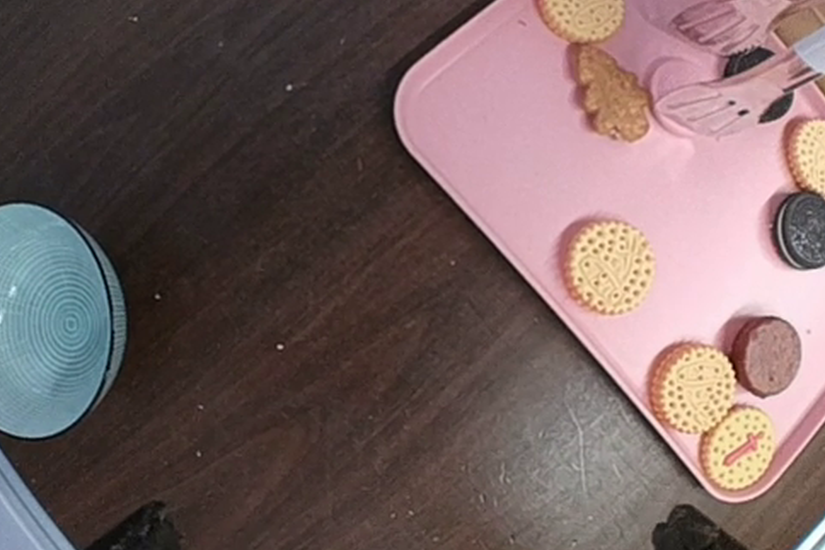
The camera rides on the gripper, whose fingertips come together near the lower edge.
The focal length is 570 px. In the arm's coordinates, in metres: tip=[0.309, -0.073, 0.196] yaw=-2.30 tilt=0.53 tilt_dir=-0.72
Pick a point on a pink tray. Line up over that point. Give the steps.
Pink tray: pixel (490, 113)
Spot straight below the gripper: (419, 394)
Gap right in the picture ≈ 0.036 m
Gap up in the picture ≈ 0.143 m
Picture right, in the arm's axes = (cos(yaw), sin(yaw)) = (cos(-2.30), sin(-2.30)) = (-0.666, -0.746)
Picture up, in the arm's axes = (-sin(yaw), cos(yaw)) = (0.746, -0.666)
Move = gap right · picture right + gap up · picture up = 0.036 · (-0.666, -0.746) + 0.143 · (0.746, -0.666) = (0.083, -0.122) m
Goal = tip + move = (0.309, -0.073) + (0.083, -0.122) = (0.392, -0.195) m
Length of the move = √(0.083² + (-0.122)²) = 0.148 m
Lined up to begin with (within 0.02 m)? 0.148 ≥ 0.02, so no
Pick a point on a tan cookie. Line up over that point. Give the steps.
Tan cookie: pixel (611, 261)
Spot straight below the gripper: (419, 394)
Gap right in the picture ≈ 0.095 m
Gap up in the picture ≈ 0.066 m
Picture right, in the arm's axes = (cos(yaw), sin(yaw)) = (cos(-2.30), sin(-2.30)) = (-0.666, -0.746)
Picture up, in the arm's axes = (-sin(yaw), cos(yaw)) = (0.746, -0.666)
Move = gap right · picture right + gap up · picture up = 0.095 · (-0.666, -0.746) + 0.066 · (0.746, -0.666) = (-0.014, -0.115) m
Goal = tip + move = (0.309, -0.073) + (-0.014, -0.115) = (0.295, -0.188) m
Length of the move = √((-0.014)² + (-0.115)²) = 0.116 m
Lined up to begin with (within 0.02 m)? 0.116 ≥ 0.02, so no
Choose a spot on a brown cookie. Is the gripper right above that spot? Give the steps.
Brown cookie: pixel (766, 355)
Spot straight below the gripper: (419, 394)
Gap right in the picture ≈ 0.187 m
Gap up in the picture ≈ 0.016 m
Picture right, in the arm's axes = (cos(yaw), sin(yaw)) = (cos(-2.30), sin(-2.30)) = (-0.666, -0.746)
Picture up, in the arm's axes = (-sin(yaw), cos(yaw)) = (0.746, -0.666)
Move = gap right · picture right + gap up · picture up = 0.187 · (-0.666, -0.746) + 0.016 · (0.746, -0.666) = (-0.113, -0.150) m
Goal = tip + move = (0.309, -0.073) + (-0.113, -0.150) = (0.196, -0.223) m
Length of the move = √((-0.113)² + (-0.150)²) = 0.188 m
Lined up (within 0.02 m)? 0.188 ≥ 0.02, so no
